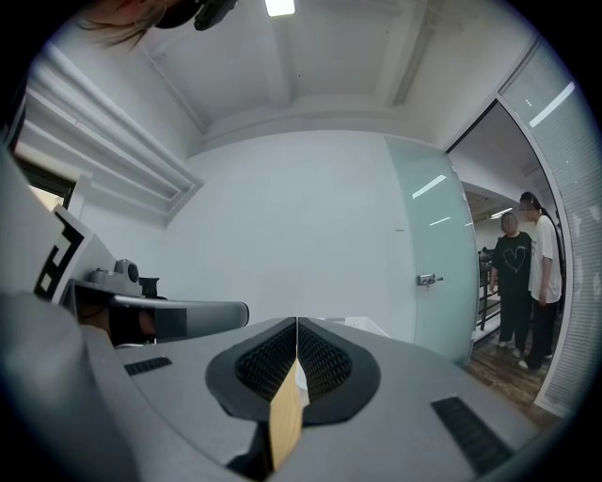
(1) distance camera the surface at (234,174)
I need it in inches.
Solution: That's 48.9 in.
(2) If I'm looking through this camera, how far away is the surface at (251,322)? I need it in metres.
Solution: Estimated at 1.020 m.
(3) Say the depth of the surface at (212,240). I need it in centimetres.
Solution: Depth: 115.6 cm.
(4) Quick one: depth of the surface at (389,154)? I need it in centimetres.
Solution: About 114.5 cm from the camera.
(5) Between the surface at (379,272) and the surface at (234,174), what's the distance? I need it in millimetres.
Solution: Roughly 1551 mm.
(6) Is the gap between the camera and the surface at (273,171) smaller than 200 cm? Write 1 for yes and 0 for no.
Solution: 1
